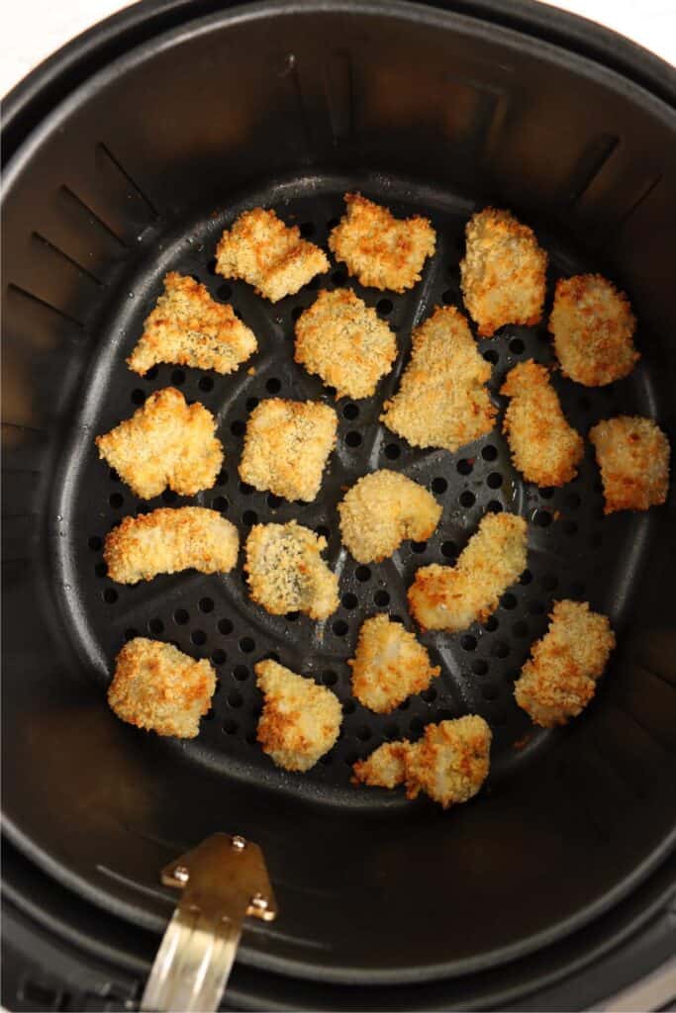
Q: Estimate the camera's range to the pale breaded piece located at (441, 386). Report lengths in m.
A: 0.534
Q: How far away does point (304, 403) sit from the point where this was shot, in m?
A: 0.548
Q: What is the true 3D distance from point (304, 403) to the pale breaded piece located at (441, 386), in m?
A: 0.054
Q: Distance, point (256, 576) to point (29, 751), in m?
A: 0.105
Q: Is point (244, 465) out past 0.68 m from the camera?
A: no
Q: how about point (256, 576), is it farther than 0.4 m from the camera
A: yes
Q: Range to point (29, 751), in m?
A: 0.495
